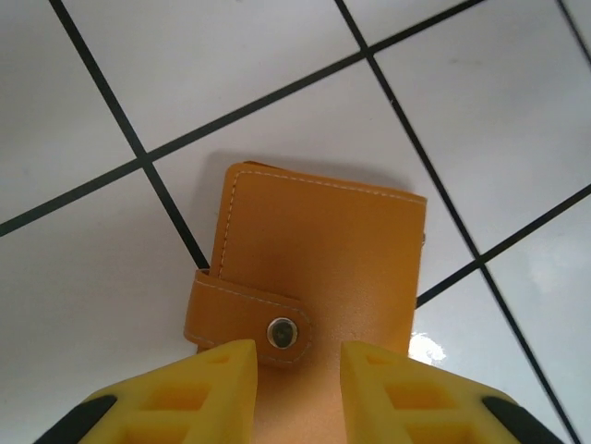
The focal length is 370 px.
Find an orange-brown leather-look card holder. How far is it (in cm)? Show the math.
Pixel: (312, 272)
Edges: (192, 290), (410, 332)
Size in pixels = √((410 − 192)² + (332 − 290)²) = 222 px
Actual size ≈ 7.6 cm
Distance = focal length × actual size ÷ size in pixels = 370 × 7.6 ÷ 222 = 12.7 cm
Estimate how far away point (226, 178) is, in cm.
12.2
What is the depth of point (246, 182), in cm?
12.2
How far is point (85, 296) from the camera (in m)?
0.127
